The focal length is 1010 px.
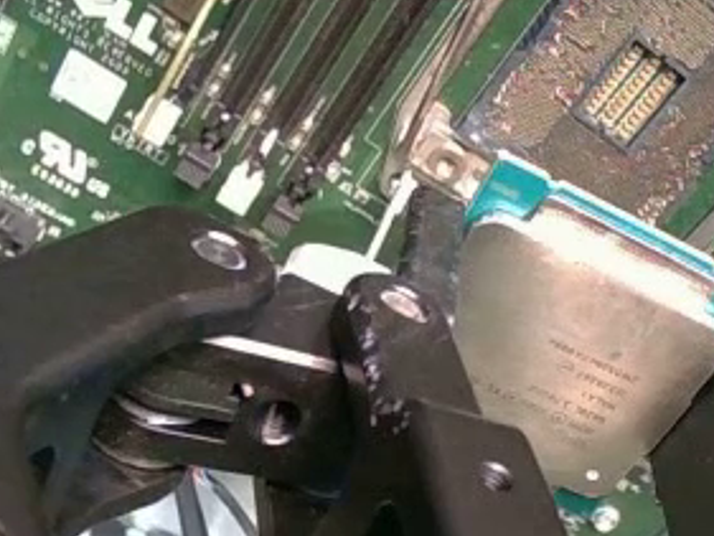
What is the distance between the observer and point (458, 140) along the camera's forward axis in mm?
221

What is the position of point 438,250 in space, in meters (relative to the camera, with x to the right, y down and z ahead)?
(0.011, -0.002, 0.129)

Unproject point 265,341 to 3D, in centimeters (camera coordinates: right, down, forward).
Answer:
(-0.9, 0.8, 10.8)

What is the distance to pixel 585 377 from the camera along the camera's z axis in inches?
5.62

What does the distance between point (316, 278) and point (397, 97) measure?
0.10 meters

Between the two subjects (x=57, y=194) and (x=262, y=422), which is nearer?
(x=262, y=422)

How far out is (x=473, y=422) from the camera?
0.09 m

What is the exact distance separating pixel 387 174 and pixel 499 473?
0.15 metres

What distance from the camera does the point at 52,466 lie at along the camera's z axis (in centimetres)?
9.0

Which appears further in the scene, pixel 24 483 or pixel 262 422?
pixel 262 422

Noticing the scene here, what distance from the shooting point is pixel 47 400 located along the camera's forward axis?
8.2cm

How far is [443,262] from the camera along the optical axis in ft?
0.42

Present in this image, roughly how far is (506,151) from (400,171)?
0.96 inches

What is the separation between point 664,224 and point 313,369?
139 millimetres

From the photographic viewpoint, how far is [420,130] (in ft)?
0.73

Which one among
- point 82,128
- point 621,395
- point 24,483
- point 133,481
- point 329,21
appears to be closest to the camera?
point 24,483

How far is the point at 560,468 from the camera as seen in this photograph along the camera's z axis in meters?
0.15

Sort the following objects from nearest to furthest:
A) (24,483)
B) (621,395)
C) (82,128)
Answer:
1. (24,483)
2. (621,395)
3. (82,128)

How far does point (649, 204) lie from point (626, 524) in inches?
4.00

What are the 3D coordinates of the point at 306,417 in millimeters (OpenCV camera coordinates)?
(-5, 16, 110)

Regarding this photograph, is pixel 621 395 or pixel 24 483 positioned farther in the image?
pixel 621 395

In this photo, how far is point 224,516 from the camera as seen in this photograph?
304 millimetres
